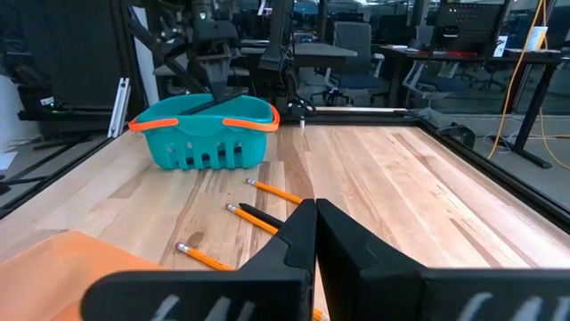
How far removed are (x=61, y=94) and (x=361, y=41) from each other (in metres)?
3.034

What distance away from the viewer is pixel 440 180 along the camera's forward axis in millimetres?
496

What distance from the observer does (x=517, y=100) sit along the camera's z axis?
11.150 feet

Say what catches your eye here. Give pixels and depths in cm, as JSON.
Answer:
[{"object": "pen", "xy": [259, 215], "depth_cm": 38.6}]

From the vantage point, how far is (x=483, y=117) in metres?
3.346

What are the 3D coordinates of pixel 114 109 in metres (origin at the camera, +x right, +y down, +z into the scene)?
(-0.396, -0.117, 0.647)

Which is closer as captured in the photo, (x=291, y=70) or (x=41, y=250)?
(x=41, y=250)

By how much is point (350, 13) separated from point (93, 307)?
394.7cm

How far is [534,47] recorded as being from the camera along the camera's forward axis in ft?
7.533

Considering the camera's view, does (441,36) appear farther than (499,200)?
Yes

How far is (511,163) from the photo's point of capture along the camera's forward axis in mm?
2626

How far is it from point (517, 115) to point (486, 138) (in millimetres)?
682

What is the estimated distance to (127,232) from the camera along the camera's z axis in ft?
1.143

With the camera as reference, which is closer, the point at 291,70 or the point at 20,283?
the point at 20,283

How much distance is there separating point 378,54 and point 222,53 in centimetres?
321.7

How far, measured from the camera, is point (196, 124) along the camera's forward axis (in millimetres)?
440

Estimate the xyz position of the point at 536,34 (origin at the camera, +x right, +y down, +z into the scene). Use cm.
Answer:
(197.8, -101.3, 228.8)

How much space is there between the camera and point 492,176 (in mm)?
508
